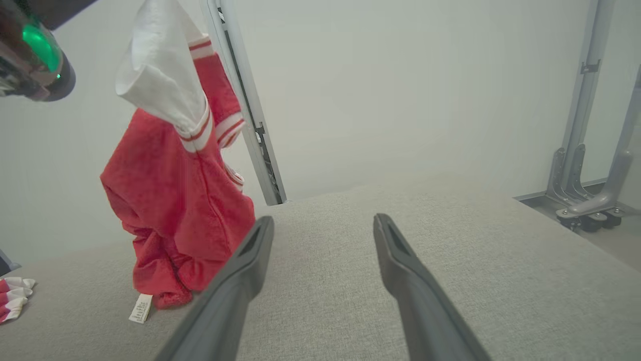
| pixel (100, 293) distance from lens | 32.8 cm |
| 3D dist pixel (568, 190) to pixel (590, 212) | 12.4 cm |
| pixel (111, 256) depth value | 43.1 cm |
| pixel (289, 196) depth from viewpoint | 79.9 cm |
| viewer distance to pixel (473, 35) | 63.6 cm |
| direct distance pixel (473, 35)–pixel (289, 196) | 68.0 cm |
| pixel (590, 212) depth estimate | 73.0 cm |
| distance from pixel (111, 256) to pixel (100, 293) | 12.8 cm |
